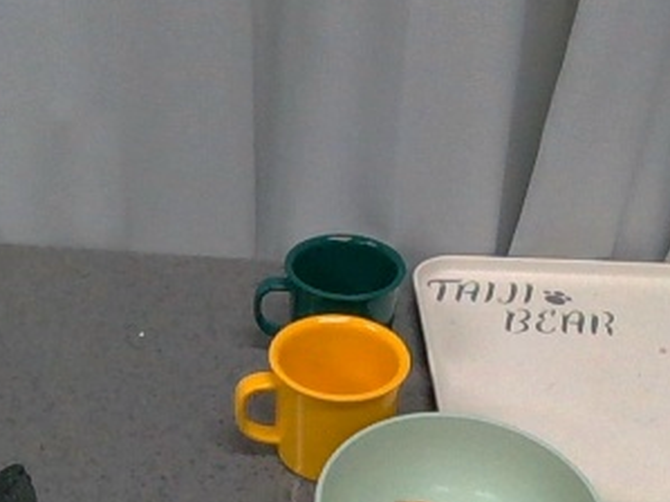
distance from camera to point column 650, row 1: 60cm.
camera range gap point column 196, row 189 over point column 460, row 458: 22cm.
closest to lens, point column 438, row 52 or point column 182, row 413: Point column 182, row 413.
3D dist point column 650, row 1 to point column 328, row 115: 23cm.
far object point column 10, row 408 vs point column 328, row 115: Point column 328, row 115.
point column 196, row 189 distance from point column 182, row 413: 20cm.
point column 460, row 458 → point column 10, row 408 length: 27cm.
